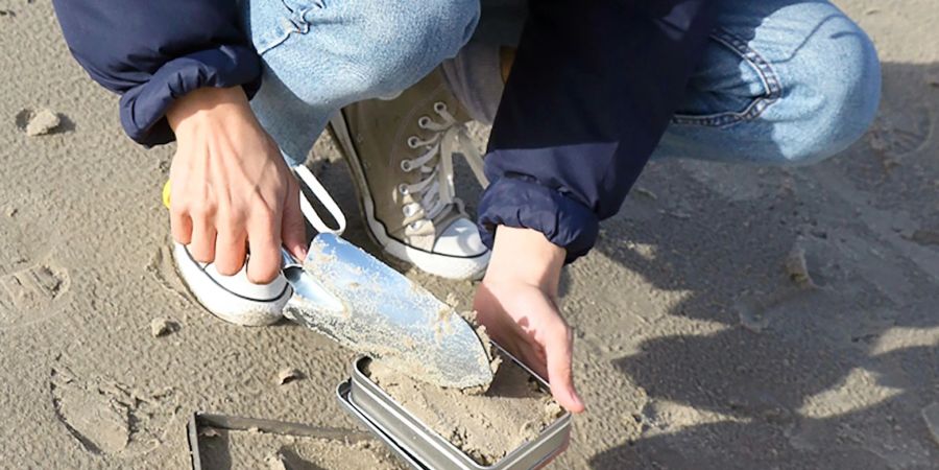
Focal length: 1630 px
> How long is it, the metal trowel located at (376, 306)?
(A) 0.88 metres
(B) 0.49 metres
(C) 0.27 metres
C
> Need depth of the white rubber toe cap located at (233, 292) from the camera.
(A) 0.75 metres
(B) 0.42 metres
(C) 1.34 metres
C
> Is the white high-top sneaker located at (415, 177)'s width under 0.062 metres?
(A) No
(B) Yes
A
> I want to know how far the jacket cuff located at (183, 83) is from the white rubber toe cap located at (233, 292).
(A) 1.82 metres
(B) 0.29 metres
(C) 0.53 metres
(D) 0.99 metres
B
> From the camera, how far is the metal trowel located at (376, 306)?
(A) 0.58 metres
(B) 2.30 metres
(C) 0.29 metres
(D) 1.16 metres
D
